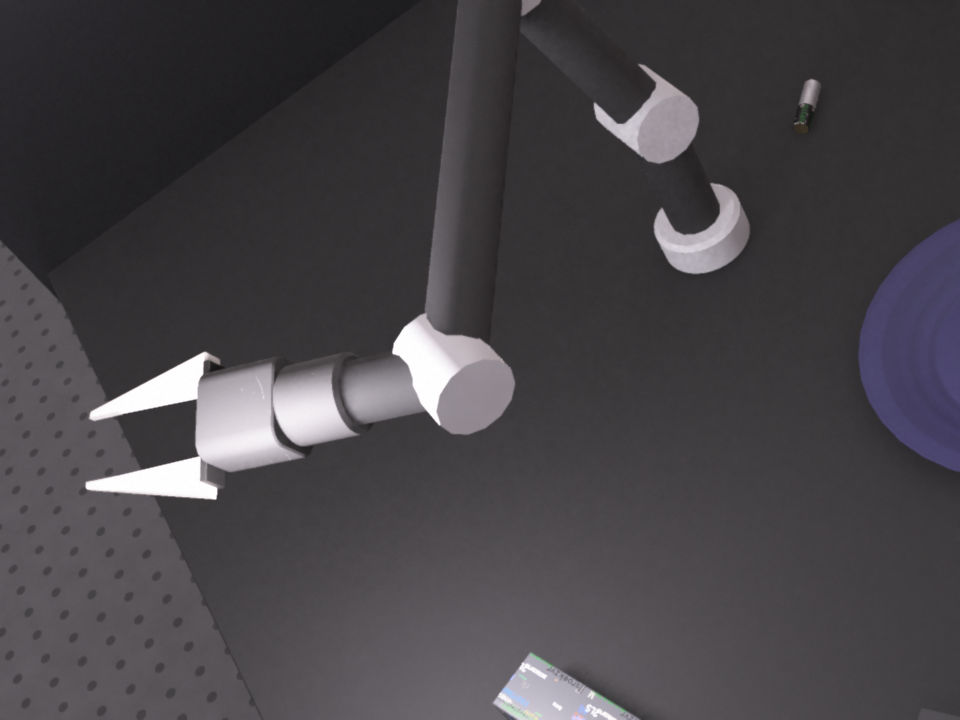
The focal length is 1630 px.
which one closer to camera, the surface at (893, 388) or the battery near (806, 106)?
surface at (893, 388)
the depth at the surface at (937, 352), in m? Digits only.
1.19
What's the length of the vector from the battery near (806, 106) to the surface at (893, 388), in m? Digits only.
0.31
